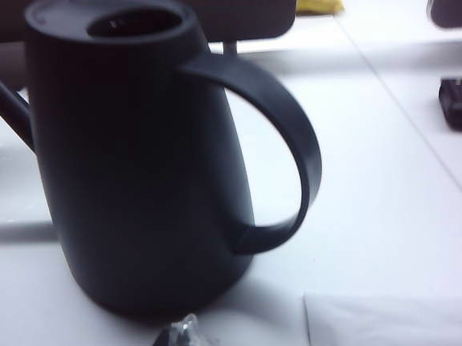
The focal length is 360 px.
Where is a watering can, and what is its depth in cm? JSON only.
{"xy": [136, 153], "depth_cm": 17.7}
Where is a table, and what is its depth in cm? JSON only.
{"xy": [381, 233], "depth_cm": 27.5}
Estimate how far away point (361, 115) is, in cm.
41.6
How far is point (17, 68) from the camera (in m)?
0.581
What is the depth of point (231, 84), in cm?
16.0
